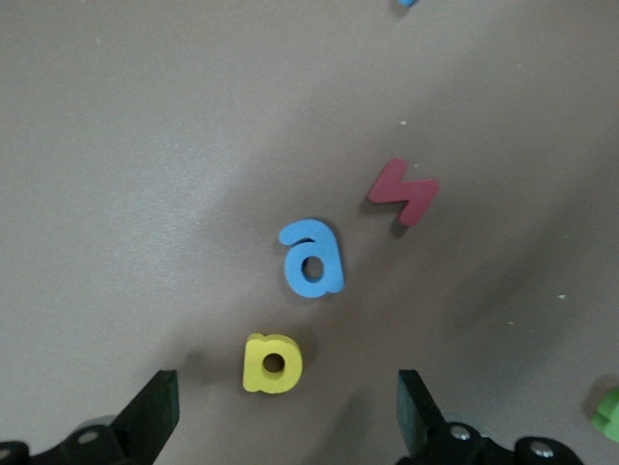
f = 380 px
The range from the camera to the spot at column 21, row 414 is 7 in.
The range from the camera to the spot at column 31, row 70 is 6 in.
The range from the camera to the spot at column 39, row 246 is 6 in.
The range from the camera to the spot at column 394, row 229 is 7 in.
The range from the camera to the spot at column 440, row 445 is 4 in.
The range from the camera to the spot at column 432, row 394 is 7 in.
